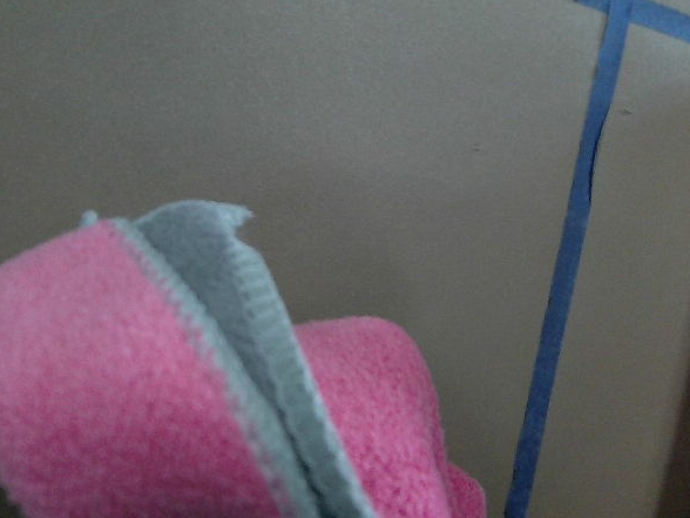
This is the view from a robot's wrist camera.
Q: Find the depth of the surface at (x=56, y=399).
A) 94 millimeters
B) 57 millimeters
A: A
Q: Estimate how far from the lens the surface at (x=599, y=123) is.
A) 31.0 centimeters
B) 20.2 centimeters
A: B
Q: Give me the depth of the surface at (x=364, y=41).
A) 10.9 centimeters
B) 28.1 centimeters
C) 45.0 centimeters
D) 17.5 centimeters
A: D
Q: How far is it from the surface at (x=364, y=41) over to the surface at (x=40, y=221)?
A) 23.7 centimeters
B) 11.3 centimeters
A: B
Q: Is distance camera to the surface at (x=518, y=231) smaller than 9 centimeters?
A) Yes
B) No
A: B
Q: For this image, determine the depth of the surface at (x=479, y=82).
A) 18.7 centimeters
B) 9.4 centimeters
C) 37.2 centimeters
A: A
